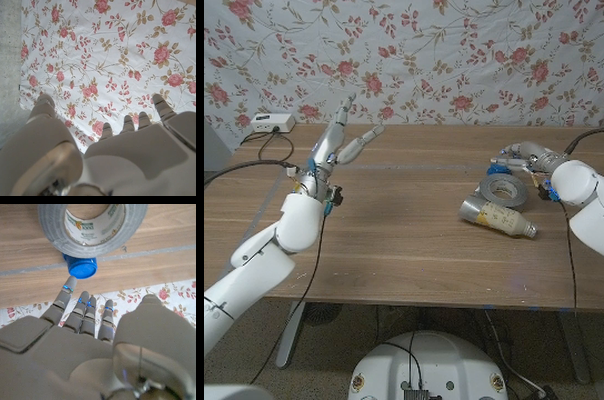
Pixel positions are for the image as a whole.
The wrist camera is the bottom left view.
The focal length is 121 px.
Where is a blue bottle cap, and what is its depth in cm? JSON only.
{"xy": [82, 266], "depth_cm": 25.0}
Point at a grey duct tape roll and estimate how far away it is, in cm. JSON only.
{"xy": [88, 224], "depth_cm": 20.4}
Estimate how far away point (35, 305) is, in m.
0.562
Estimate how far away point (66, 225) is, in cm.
16.1
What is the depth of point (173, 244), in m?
0.317
